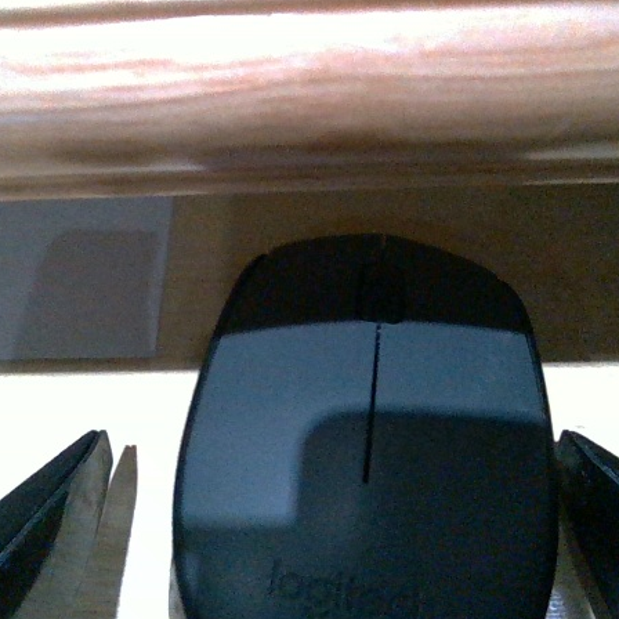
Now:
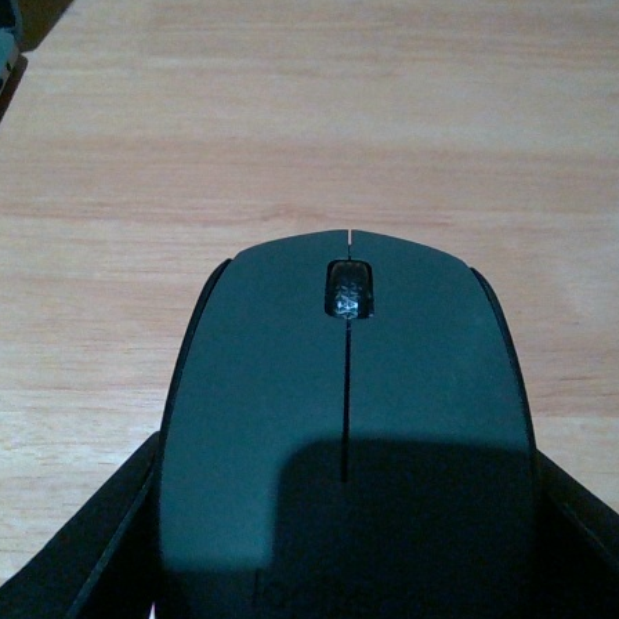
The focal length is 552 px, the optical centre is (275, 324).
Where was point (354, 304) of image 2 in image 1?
moved
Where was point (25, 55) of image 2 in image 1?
out of view
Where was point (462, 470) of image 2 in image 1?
on the gripper
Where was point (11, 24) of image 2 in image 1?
out of view
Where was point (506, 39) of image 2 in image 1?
out of view
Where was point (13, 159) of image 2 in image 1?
out of view
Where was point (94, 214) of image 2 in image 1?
out of view
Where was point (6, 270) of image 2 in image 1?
out of view
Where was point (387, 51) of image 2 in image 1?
out of view
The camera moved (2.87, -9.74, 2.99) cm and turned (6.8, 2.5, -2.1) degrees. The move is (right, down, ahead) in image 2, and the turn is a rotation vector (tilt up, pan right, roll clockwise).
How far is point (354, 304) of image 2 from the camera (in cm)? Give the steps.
Match in image 1: it moved, so can't triangulate
Depth by eye ≈ 9.4 cm
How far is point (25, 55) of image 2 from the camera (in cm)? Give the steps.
Match in image 1: out of view, so can't triangulate
Depth by eye ≈ 24.2 cm
